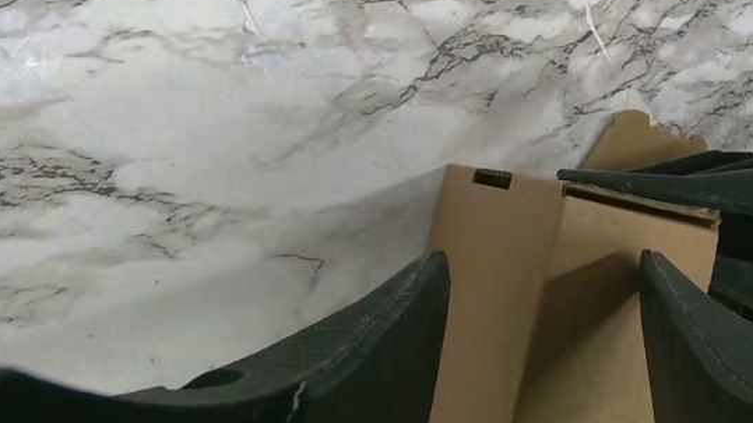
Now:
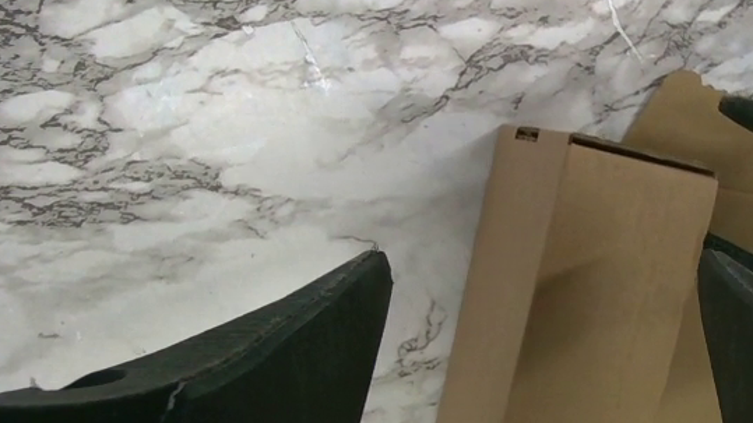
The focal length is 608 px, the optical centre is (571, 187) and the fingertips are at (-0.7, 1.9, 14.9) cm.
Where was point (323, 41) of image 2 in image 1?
[269, 5]
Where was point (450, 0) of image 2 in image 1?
out of view
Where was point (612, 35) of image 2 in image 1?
[585, 34]
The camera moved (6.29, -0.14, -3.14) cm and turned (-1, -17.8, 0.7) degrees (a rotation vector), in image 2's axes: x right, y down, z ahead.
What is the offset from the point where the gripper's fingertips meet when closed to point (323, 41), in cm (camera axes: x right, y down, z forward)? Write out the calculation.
In image 1: (269, 5)
Lens distortion: small
With the camera's turn undone = (269, 5) rotated by (1, 17.8, -0.7) degrees = (476, 13)
Parallax in x = 476 - 323 = 153 px
Pixels from centre = 476 - 571 = -95 px
Depth = (focal length * move right - pixels from centre * move ahead) / parallax = (608 * 6.29 - (-95) * (-3.14)) / 153 = (3824.32 - 298.3) / 153 = 3526.02 / 153 = 23.0 cm
Right of the camera = (x - centre x) * depth / focal length = (323 - 571) * 23.0 / 608 = -9.4 cm
Down from the camera = (y - centre y) * depth / focal length = (41 - 187) * 23.0 / 608 = -5.5 cm
Offset = (right, down, depth) - fingertips = (-9.4, -5.5, 23.0) - (-0.7, 1.9, 14.9) = (-8.7, -7.4, 8.1) cm
Would closing now pinch that exact spot? no
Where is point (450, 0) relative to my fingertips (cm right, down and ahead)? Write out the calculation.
In image 1: out of view, so can't triangulate
Depth by eye ≈ 24.3 cm
Right of the camera = (x - centre x) * depth / focal length = (450 - 571) * 24.3 / 608 = -4.8 cm
Down from the camera = (y - centre y) * depth / focal length = (0 - 187) * 24.3 / 608 = -7.5 cm
Offset = (right, down, depth) - fingertips = (-4.8, -7.5, 24.3) - (-0.7, 1.9, 14.9) = (-4.1, -9.4, 9.4) cm
Would closing now pinch that exact spot? no
